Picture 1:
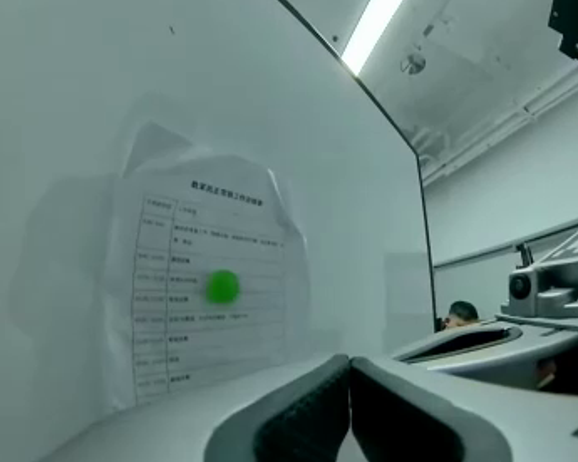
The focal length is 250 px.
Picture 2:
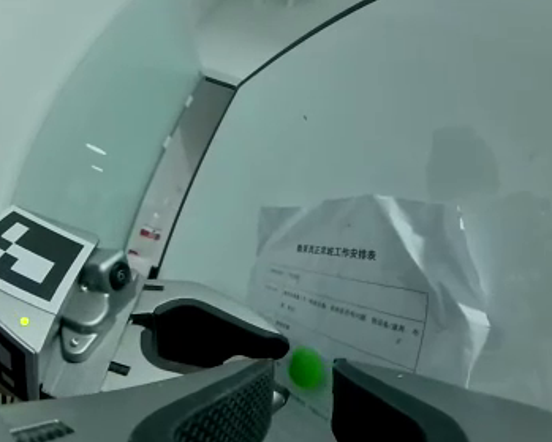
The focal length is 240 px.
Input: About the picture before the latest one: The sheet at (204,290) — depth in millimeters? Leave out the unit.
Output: 223
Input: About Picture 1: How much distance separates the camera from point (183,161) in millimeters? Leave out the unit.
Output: 223
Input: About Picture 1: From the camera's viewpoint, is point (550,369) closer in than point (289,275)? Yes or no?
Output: yes
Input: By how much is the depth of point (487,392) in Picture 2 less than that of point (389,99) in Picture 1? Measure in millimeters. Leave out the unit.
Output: 2454
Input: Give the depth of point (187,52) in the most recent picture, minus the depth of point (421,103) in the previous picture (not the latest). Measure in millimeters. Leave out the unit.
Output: -1098
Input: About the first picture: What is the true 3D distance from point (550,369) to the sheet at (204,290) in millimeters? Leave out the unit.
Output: 244
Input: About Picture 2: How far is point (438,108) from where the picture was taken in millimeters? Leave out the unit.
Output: 147
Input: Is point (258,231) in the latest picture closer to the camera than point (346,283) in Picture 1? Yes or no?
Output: yes
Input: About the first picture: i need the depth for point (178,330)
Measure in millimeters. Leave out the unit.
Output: 199
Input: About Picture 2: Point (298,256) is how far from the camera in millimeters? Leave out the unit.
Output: 199
